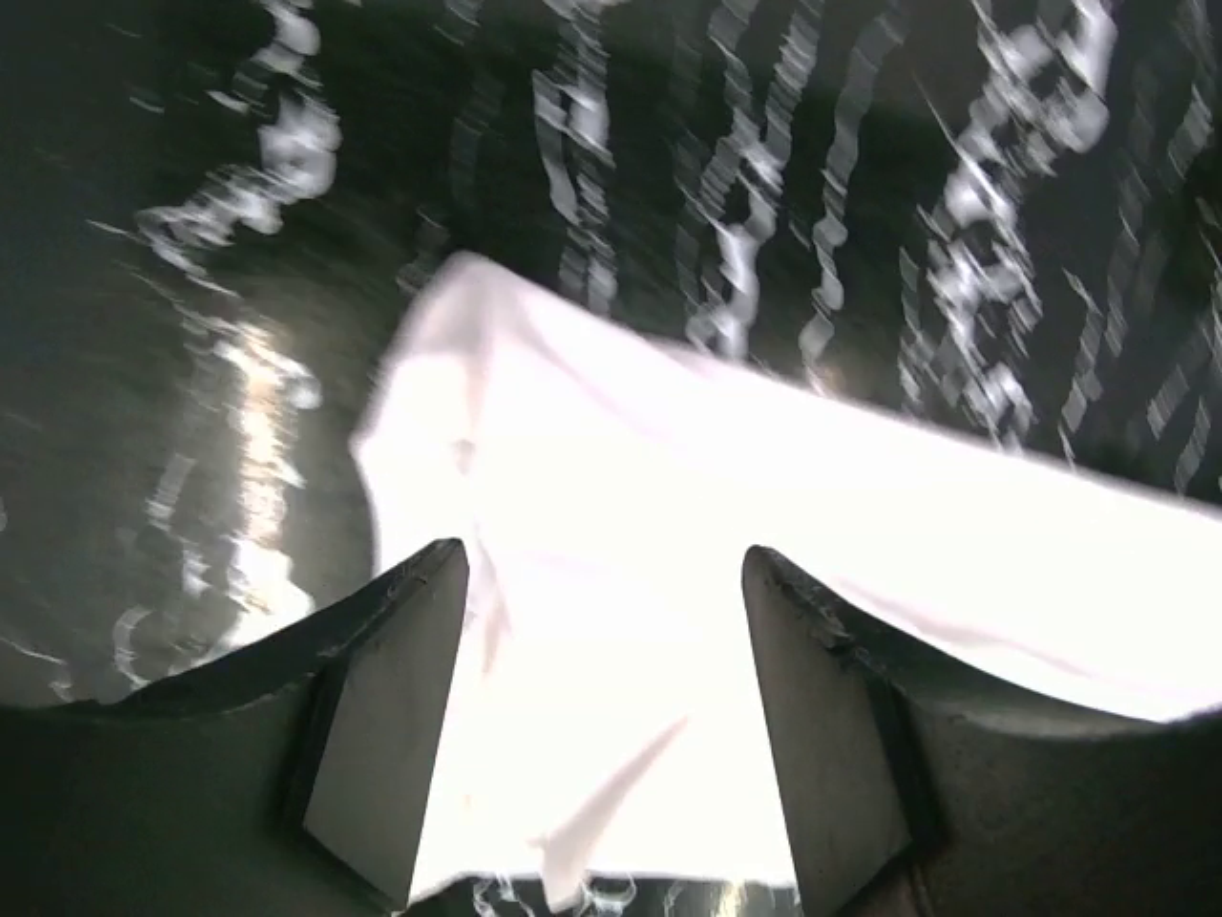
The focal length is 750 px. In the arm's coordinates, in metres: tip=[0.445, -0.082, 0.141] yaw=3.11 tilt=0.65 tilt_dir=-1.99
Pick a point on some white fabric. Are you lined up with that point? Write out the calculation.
White fabric: at (604, 467)
Going straight down, the gripper lands at: (511, 428)
Offset right in the picture ≈ 0.035 m
Offset up in the picture ≈ -0.017 m
Picture right, in the arm's axes = (cos(yaw), sin(yaw)) = (cos(3.11), sin(3.11)) = (-1.000, 0.032)
Picture up, in the arm's axes = (-sin(yaw), cos(yaw)) = (-0.032, -1.000)
Move = offset right · picture right + offset up · picture up = 0.035 · (-1.000, 0.032) + (-0.017) · (-0.032, -1.000) = (-0.034, 0.018) m
Goal = tip + move = (0.445, -0.082) + (-0.034, 0.018) = (0.411, -0.064) m
Length of the move = √((-0.034)² + 0.018²) = 0.038 m
Lined up (within 0.02 m)? 0.038 ≥ 0.02, so no
